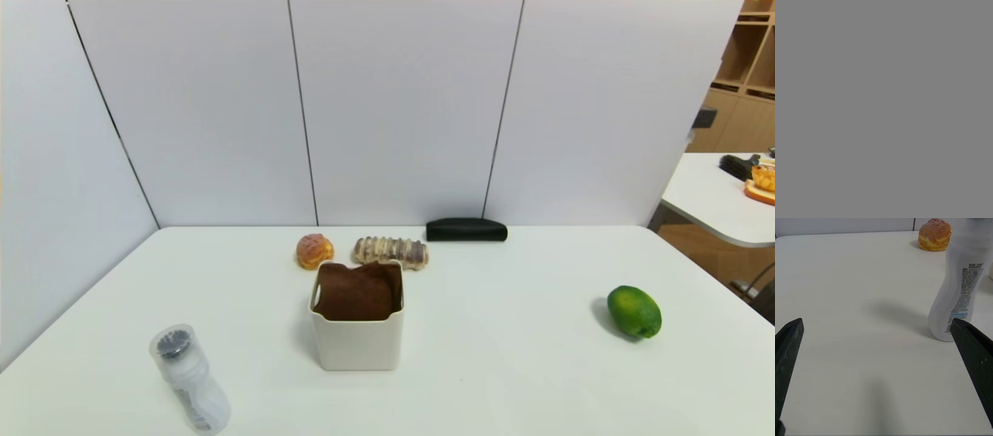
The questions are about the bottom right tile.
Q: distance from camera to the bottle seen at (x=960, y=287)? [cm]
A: 19.8 centimeters.
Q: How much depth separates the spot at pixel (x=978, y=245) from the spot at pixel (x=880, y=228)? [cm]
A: 40.0 centimeters.
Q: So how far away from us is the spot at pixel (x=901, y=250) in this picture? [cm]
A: 46.6 centimeters.
